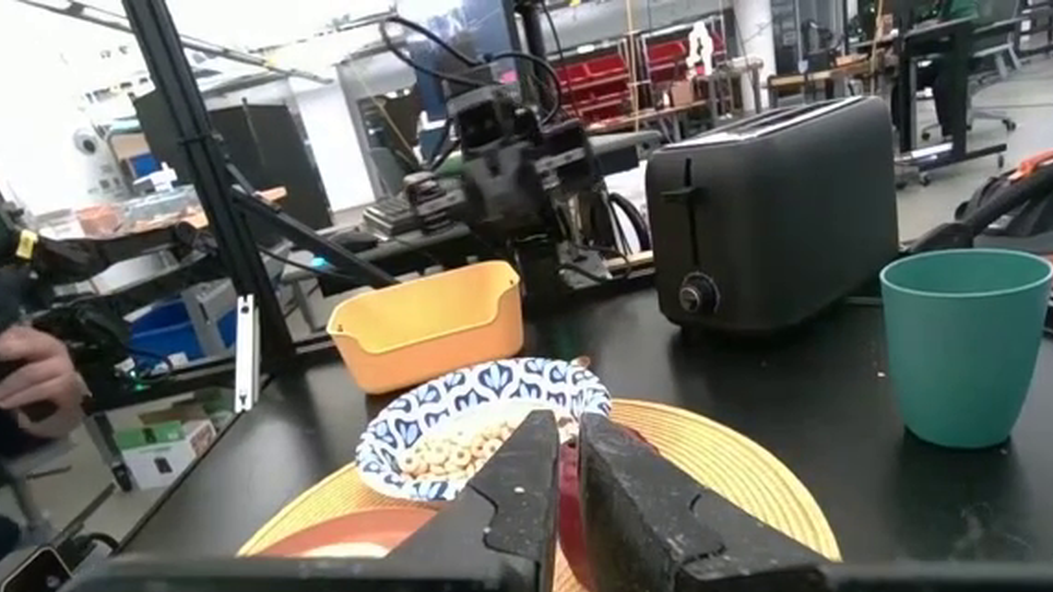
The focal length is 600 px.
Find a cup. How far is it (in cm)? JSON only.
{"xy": [961, 329], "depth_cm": 31.3}
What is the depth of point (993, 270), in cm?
34.9
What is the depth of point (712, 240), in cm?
50.8
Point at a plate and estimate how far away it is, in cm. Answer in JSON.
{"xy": [552, 384], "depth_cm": 47.9}
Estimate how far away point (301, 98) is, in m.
4.388
